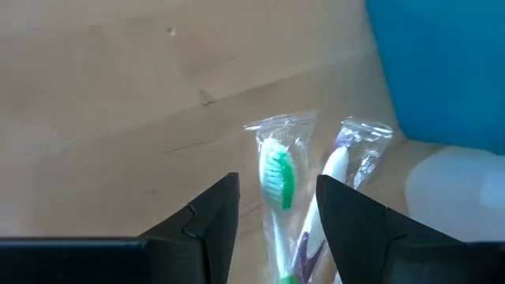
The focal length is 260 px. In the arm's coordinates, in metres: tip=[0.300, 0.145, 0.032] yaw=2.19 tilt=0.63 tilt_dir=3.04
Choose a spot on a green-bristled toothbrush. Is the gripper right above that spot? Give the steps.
Green-bristled toothbrush: at (275, 181)
Going straight down, the gripper lands at: (260, 186)
Gap right in the picture: about 0.006 m
Gap up in the picture: about 0.003 m
Picture right, in the arm's axes = (cos(yaw), sin(yaw)) = (cos(2.19), sin(2.19)) = (-0.580, 0.814)
Picture up, in the arm's axes = (-sin(yaw), cos(yaw)) = (-0.814, -0.580)
Move = gap right * picture right + gap up * picture up = 0.006 * (-0.580, 0.814) + 0.003 * (-0.814, -0.580) = (-0.006, 0.003) m
Target = tip + move = (0.300, 0.145) + (-0.006, 0.003) = (0.294, 0.148) m
Length of the move = sqrt((-0.006)^2 + 0.003^2) = 0.007 m
Lined up (within 0.02 m)? 0.007 < 0.02, so yes
